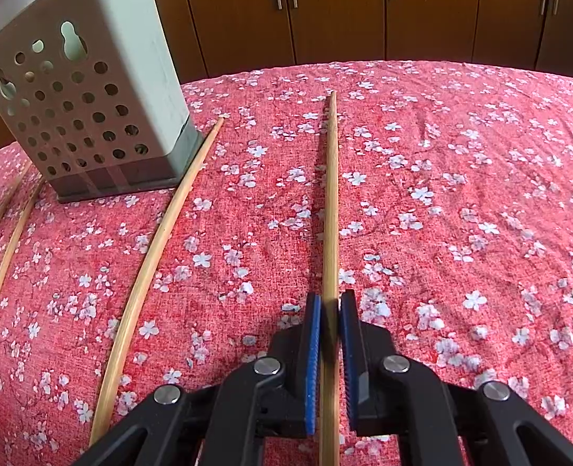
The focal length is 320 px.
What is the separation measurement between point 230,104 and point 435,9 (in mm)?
1235

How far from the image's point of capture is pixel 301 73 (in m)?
0.27

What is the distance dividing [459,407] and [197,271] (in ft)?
0.42

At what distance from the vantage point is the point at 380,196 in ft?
0.54

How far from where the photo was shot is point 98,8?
0.10m

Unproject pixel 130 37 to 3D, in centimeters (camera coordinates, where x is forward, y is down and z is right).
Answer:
(12.9, -9.6, -8.3)

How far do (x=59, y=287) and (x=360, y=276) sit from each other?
17.7 cm

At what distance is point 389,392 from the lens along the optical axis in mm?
66

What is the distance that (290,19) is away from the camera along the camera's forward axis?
1.06 metres

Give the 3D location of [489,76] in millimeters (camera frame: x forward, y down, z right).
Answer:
(242, -153, 192)

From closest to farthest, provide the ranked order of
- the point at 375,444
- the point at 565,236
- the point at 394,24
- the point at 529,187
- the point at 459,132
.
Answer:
the point at 375,444 → the point at 565,236 → the point at 529,187 → the point at 459,132 → the point at 394,24

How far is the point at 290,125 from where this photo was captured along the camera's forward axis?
22.1 centimetres

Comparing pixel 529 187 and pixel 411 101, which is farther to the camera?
pixel 411 101

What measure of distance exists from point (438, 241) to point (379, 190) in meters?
0.04

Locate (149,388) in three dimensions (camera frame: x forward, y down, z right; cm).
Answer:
(12.0, 6.6, -6.1)

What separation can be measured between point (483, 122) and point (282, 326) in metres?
0.20

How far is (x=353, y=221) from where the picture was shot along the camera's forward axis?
0.520 ft

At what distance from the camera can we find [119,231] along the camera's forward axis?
18.3cm

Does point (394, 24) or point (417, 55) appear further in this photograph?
point (417, 55)

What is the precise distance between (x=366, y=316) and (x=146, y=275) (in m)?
0.11

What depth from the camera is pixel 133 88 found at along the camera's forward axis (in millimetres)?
146

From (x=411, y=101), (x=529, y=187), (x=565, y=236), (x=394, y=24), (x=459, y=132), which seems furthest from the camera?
(x=394, y=24)

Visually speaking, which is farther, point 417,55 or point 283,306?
point 417,55
